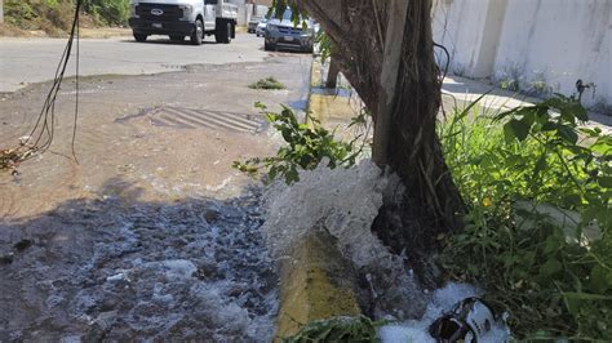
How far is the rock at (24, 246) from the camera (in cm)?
298.0
